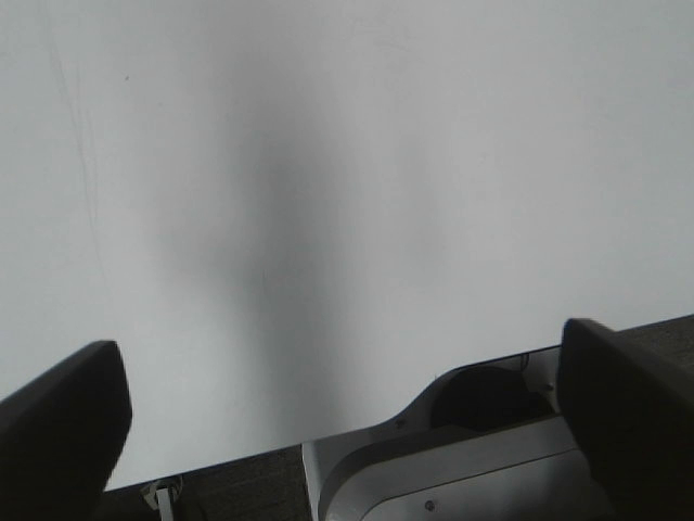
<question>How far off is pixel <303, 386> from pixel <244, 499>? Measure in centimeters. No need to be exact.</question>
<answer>It comes to 92 centimeters.</answer>
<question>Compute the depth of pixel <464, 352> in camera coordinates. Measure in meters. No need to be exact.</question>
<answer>About 0.35 meters from the camera.</answer>
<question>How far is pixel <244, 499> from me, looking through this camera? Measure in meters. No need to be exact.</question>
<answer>1.11 meters or so.</answer>
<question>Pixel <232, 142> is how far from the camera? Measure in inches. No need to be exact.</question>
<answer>It's roughly 12 inches from the lens.</answer>
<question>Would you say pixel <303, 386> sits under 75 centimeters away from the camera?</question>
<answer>Yes.</answer>
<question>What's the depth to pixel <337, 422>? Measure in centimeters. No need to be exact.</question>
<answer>About 33 centimeters from the camera.</answer>
